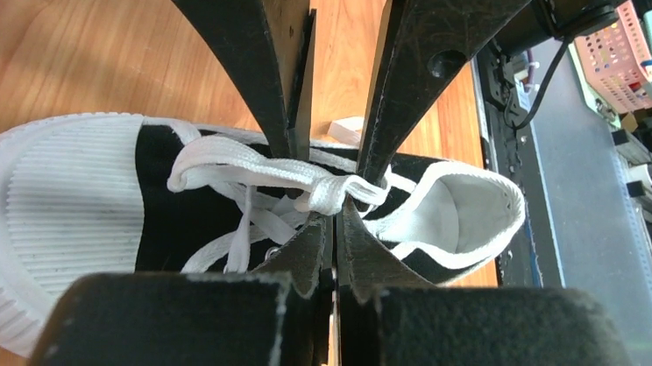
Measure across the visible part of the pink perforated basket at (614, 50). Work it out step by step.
Actual span ≈ 12.4 cm
Edge pixels: (584, 73), (649, 52)
Span in pixels = √((649 − 584)² + (73 − 52)²) = 68 px
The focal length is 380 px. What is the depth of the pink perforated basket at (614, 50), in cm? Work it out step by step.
Distance from the camera = focal length × actual span / span in pixels = 380 × 12.4 / 68 = 69.3 cm
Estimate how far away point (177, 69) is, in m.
0.195
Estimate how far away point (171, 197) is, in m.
0.133
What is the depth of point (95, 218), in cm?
11.7
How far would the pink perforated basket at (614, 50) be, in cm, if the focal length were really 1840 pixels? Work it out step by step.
Distance from the camera = focal length × actual span / span in pixels = 1840 × 12.4 / 68 = 335.5 cm
